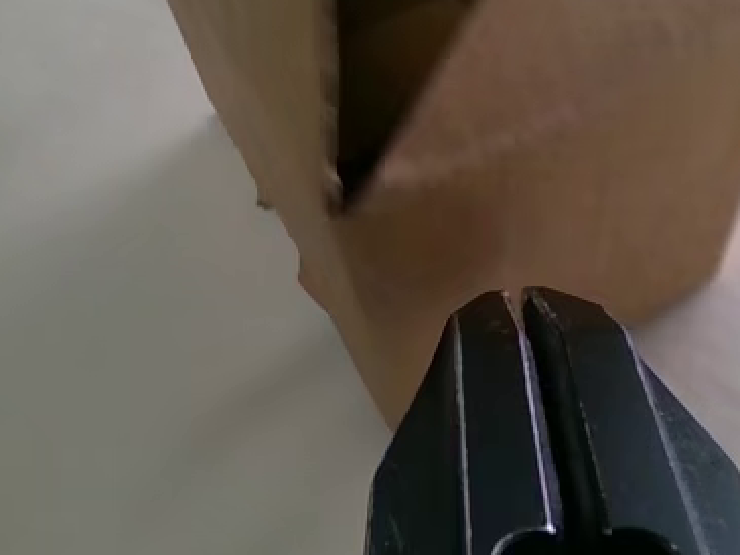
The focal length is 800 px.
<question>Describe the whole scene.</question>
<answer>A close, slightly blurry view shows a brown cardboard box with a dark opening near the top of the frame. A pale, plain surface fills the left side, with soft shadows on it. The dark jaws of a gripper reach up from the bottom right.</answer>
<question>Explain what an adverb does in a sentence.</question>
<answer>An adverb modifies a verb, an adjective or another adverb, often telling how, when or where something happens.</answer>
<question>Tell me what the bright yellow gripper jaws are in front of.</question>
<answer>The jaws are black, not yellow; they're in front of a cardboard box.</answer>
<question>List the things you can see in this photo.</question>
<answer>A brown cardboard box, a pale surface and the black jaws of a gripper are in view.</answer>
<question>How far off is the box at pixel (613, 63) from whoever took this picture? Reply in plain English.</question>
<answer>The depth of the box at pixel (613, 63) is 8.5 centimetres.</answer>
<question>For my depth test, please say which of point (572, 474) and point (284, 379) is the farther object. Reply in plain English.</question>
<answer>Comparing how far point (572, 474) and point (284, 379) are from the camera, the farther is point (284, 379).</answer>
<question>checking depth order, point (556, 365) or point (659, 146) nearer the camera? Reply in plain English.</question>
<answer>Comparing how far point (556, 365) and point (659, 146) are from the camera, the nearer is point (556, 365).</answer>
